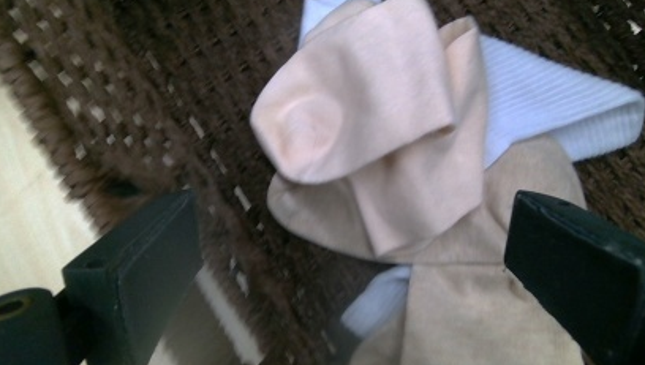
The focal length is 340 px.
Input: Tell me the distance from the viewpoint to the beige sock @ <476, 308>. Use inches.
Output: Close to 7.0 in.
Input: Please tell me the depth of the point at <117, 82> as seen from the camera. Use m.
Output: It's roughly 0.151 m from the lens.
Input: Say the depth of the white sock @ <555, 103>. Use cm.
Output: 17.5 cm from the camera.
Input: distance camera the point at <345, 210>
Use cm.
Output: Somewhere near 19.5 cm.
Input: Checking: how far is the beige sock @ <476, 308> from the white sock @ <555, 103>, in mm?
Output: I'd say 113 mm.
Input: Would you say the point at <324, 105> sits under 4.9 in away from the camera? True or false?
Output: False.
